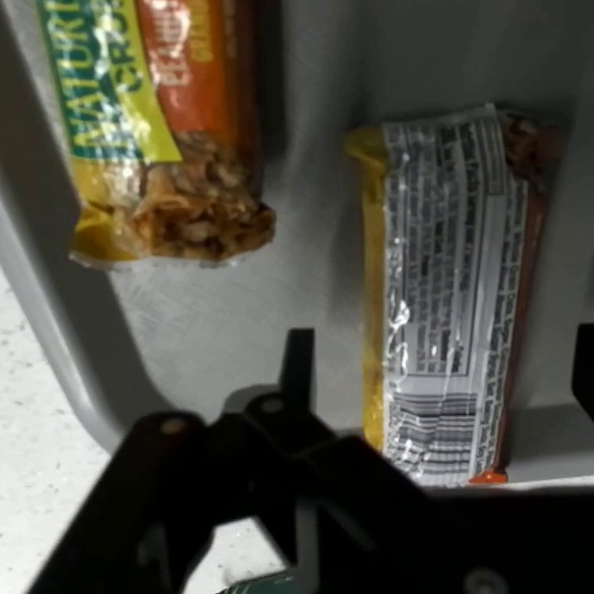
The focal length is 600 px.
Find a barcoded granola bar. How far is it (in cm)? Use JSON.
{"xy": [444, 285], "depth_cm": 15.0}
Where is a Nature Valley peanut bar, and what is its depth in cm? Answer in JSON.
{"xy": [157, 108], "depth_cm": 12.6}
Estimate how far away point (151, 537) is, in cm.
8.9
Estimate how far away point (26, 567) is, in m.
0.261
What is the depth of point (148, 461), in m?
0.101
